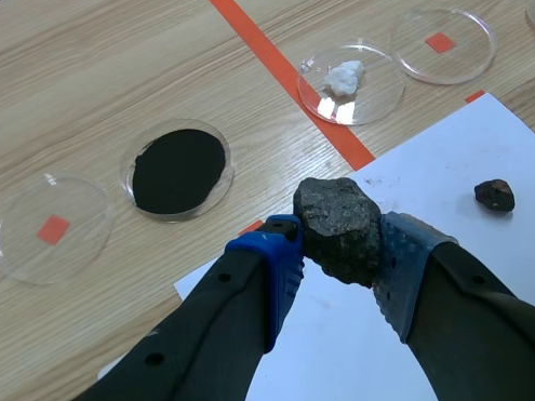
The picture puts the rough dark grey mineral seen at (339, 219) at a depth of 6 inches.
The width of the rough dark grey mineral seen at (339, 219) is 1 inch.
